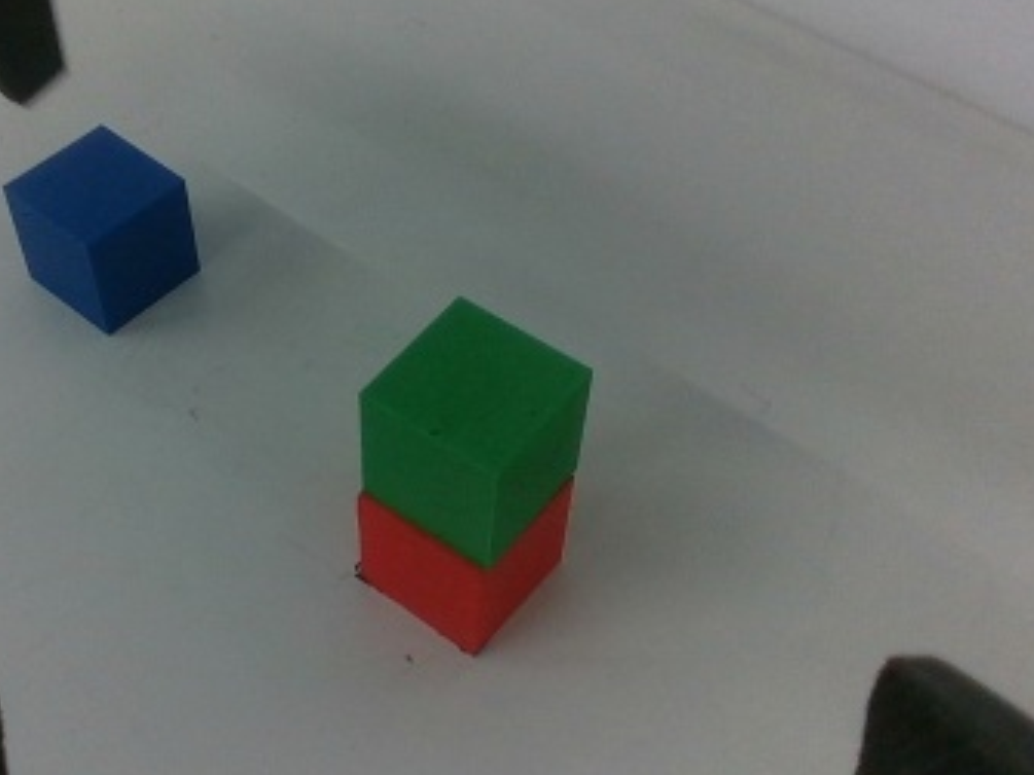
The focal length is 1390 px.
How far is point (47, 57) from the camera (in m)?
0.428
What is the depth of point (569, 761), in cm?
44.2
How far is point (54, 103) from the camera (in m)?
0.647
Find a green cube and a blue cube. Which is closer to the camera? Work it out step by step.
Green cube: at (473, 406), depth ≈ 39.9 cm
Blue cube: at (97, 205), depth ≈ 53.5 cm
Depths: 39.9 < 53.5
Closer: green cube
